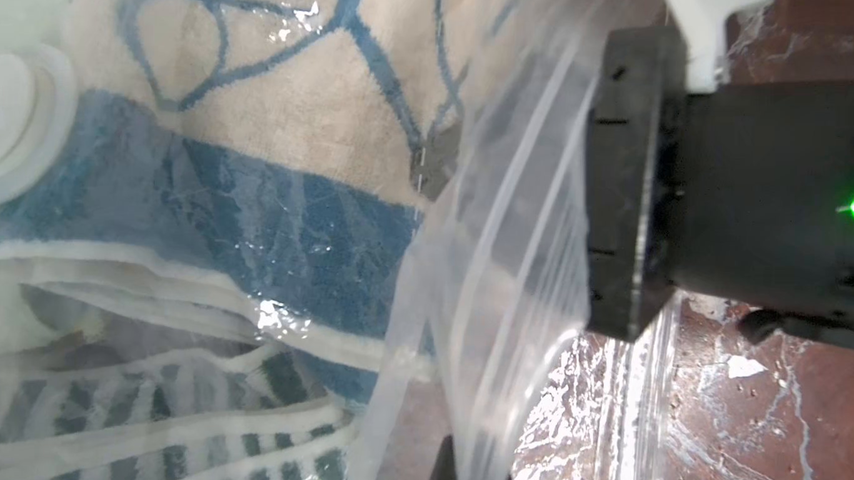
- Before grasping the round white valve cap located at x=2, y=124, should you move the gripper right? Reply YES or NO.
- NO
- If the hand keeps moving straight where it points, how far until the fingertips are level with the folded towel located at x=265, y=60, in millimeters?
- about 102mm
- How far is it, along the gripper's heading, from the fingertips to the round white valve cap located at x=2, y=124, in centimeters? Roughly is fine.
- about 8cm
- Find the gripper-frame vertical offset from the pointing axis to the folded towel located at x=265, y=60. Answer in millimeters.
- up 66mm
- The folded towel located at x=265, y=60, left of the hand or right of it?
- left
